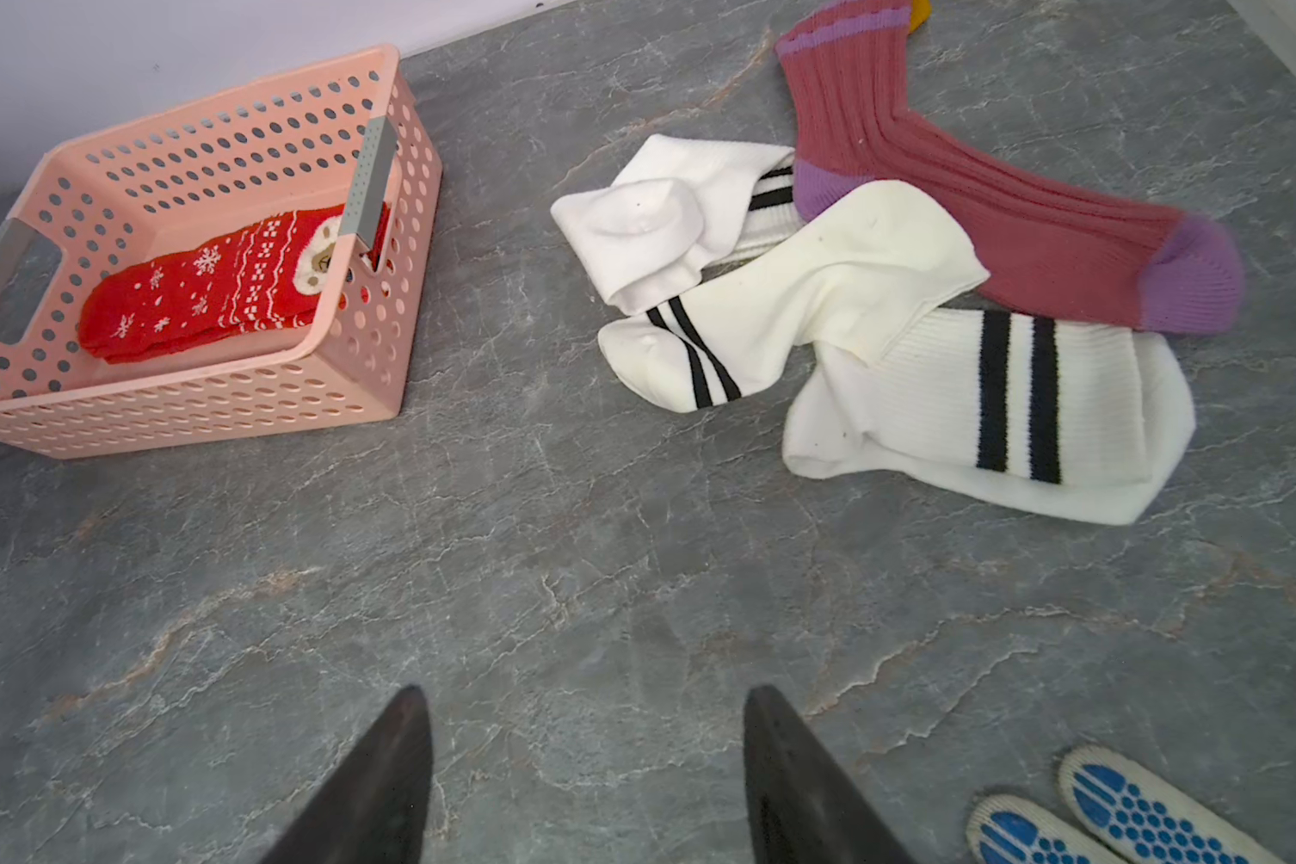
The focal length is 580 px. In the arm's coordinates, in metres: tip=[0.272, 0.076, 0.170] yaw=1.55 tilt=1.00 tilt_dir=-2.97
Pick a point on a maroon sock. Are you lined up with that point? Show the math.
Maroon sock: at (1004, 222)
Going straight down, the gripper lands at: (699, 737)
Error right in the picture ≈ 0.163 m
Error up in the picture ≈ 0.200 m
Picture right, in the arm's axes = (cos(yaw), sin(yaw)) = (cos(1.55), sin(1.55)) = (0.021, 1.000)
Picture up, in the arm's axes = (-sin(yaw), cos(yaw)) = (-1.000, 0.021)
Move = error right × picture right + error up × picture up = 0.163 × (0.021, 1.000) + 0.200 × (-1.000, 0.021) = (-0.197, 0.167) m
Target = tip + move = (0.272, 0.076) + (-0.197, 0.167) = (0.075, 0.243) m
Distance to move = √((-0.197)² + 0.167²) = 0.258 m
Lined up (within 0.02 m)? 0.258 ≥ 0.02, so no
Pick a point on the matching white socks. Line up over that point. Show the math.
Matching white socks: at (868, 341)
Going straight down, the gripper lands at: (699, 737)
Error right in the picture ≈ 0.090 m
Error up in the picture ≈ 0.145 m
Picture right, in the arm's axes = (cos(yaw), sin(yaw)) = (cos(1.55), sin(1.55)) = (0.021, 1.000)
Picture up, in the arm's axes = (-sin(yaw), cos(yaw)) = (-1.000, 0.021)
Move = error right × picture right + error up × picture up = 0.090 × (0.021, 1.000) + 0.145 × (-1.000, 0.021) = (-0.143, 0.093) m
Target = tip + move = (0.272, 0.076) + (-0.143, 0.093) = (0.129, 0.169) m
Distance to move = √((-0.143)² + 0.093²) = 0.171 m
Lined up to begin with (within 0.02 m)? 0.171 ≥ 0.02, so no
